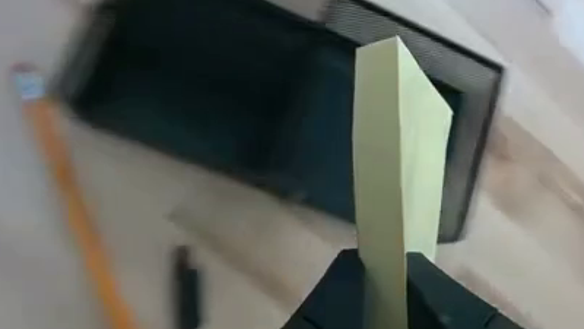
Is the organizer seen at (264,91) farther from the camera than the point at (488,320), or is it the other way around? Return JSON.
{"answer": "organizer seen at (264,91)"}
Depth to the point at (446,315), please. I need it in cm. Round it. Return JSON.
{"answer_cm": 7}
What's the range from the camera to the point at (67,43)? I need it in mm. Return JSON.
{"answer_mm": 264}
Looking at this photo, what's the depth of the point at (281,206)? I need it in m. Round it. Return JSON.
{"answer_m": 0.27}
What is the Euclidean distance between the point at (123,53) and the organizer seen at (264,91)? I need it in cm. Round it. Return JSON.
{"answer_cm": 8}
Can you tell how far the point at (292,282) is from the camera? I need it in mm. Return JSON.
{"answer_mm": 261}
